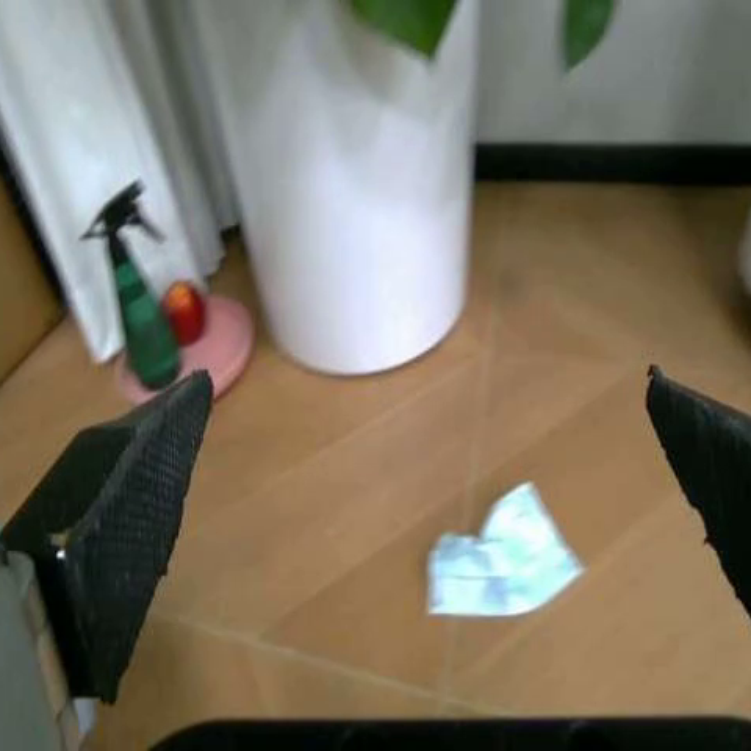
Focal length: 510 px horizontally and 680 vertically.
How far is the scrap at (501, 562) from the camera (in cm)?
54.4
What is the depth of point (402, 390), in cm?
73.6
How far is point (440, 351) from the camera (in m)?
0.776
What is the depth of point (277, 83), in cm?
55.9
